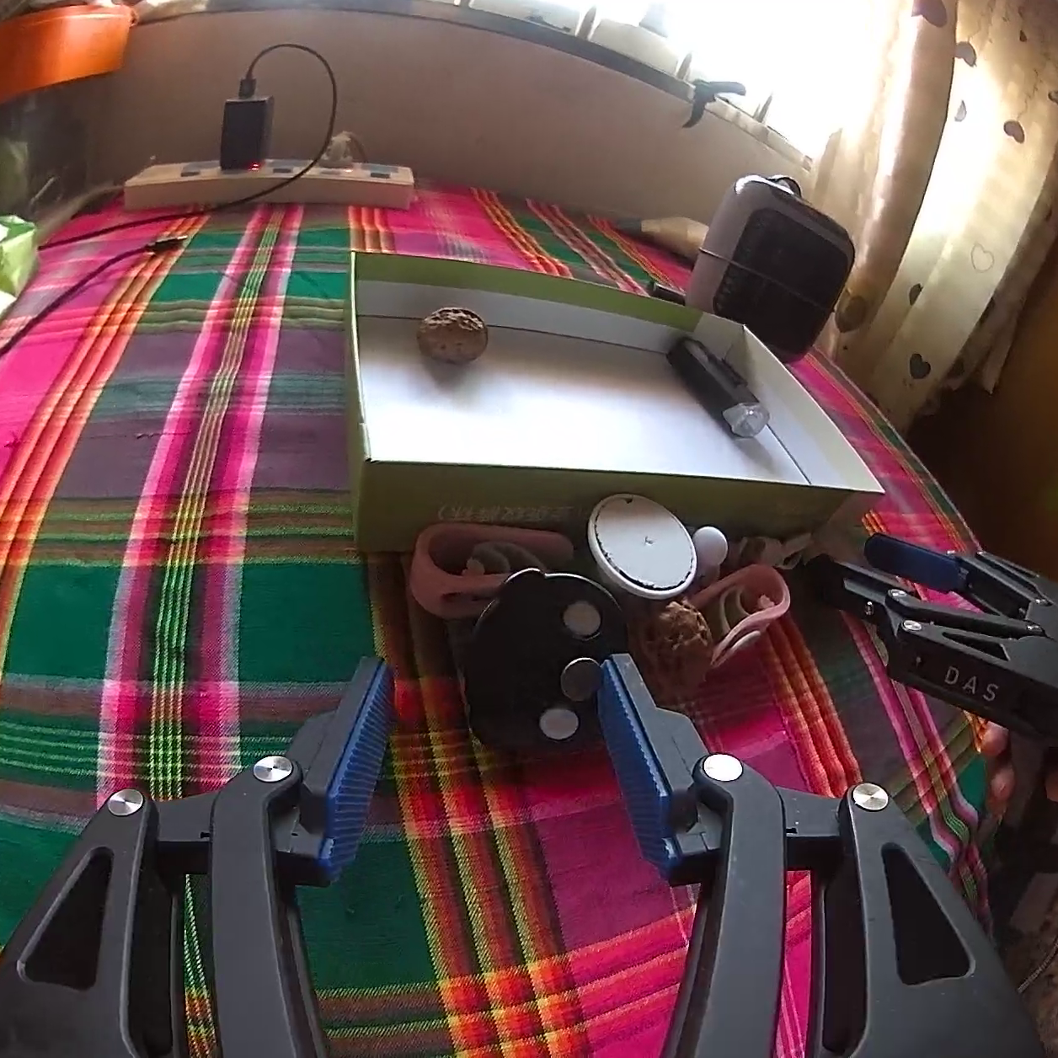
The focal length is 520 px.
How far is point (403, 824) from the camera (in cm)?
10.6
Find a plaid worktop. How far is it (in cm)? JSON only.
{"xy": [116, 511], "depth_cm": 13.2}
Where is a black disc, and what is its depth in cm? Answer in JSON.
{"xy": [537, 663], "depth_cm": 11.6}
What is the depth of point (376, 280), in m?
0.217
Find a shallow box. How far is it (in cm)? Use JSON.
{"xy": [579, 478], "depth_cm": 14.0}
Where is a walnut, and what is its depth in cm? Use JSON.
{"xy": [453, 334], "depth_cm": 20.3}
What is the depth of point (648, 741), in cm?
8.4
